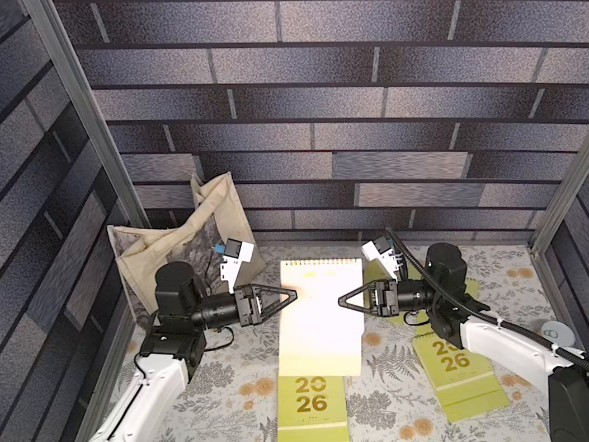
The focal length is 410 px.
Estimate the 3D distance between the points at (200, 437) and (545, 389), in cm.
68.0
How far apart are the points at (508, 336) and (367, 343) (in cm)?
46.7
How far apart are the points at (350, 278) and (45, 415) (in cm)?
66.9
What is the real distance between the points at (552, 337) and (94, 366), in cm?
110.4
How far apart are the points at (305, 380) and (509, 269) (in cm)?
68.7
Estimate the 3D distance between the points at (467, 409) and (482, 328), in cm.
37.2
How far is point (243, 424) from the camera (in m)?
0.892
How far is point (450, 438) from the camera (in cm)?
87.1
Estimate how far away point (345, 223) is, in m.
1.229
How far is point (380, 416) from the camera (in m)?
0.904
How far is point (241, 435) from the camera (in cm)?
87.7
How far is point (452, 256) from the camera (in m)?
0.680
